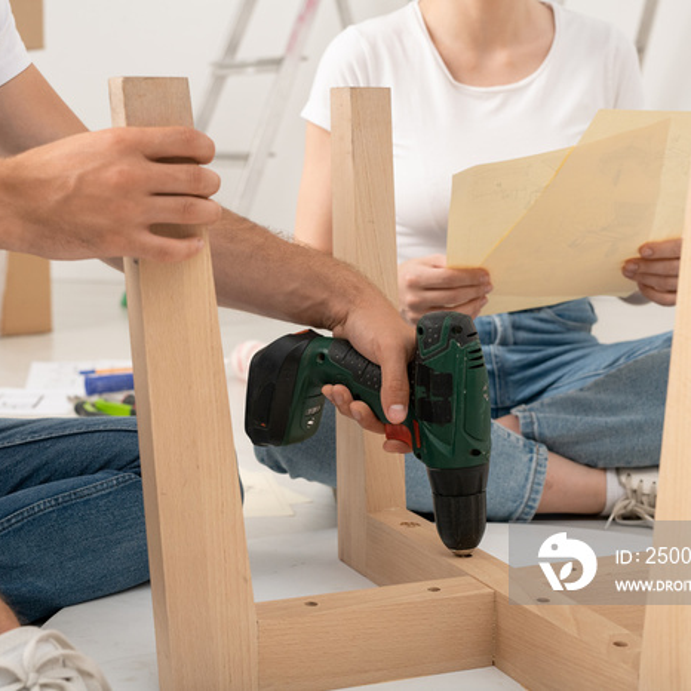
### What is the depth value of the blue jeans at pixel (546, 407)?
198 centimeters

